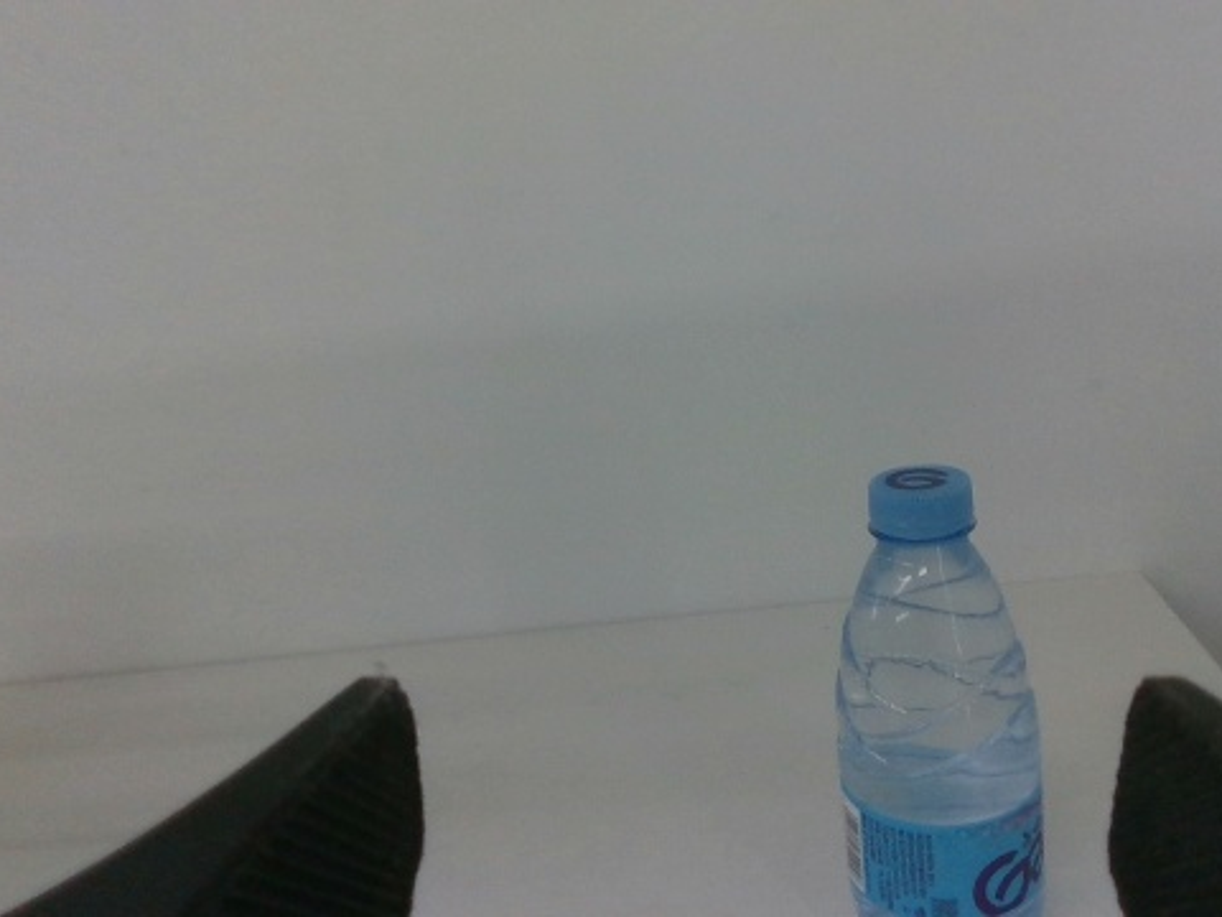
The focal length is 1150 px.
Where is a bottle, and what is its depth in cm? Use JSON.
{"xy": [938, 701], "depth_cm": 35.0}
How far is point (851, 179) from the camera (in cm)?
58.9
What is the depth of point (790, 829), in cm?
47.0
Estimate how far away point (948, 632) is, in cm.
35.1
